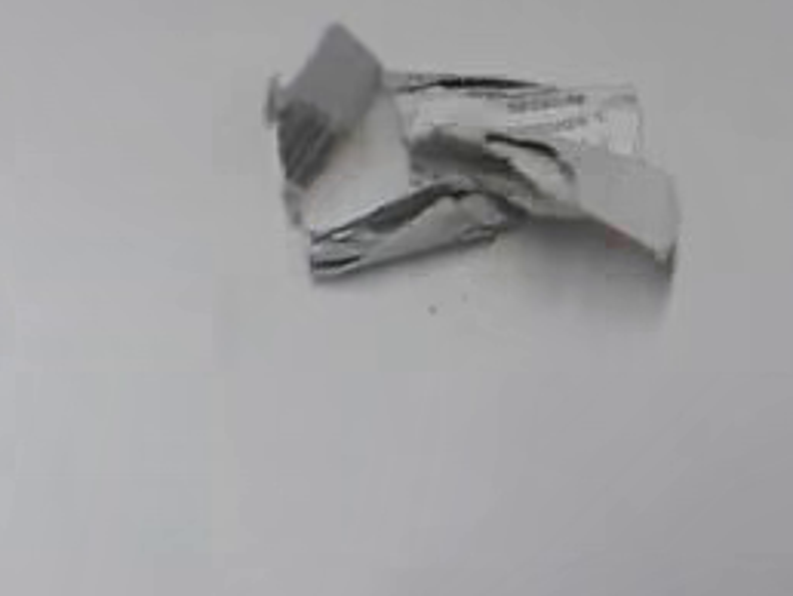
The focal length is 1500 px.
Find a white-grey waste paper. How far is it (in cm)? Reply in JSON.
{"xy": [401, 164], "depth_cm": 29.2}
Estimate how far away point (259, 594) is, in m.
0.272
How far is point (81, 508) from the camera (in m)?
0.276
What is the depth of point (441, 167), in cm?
27.7
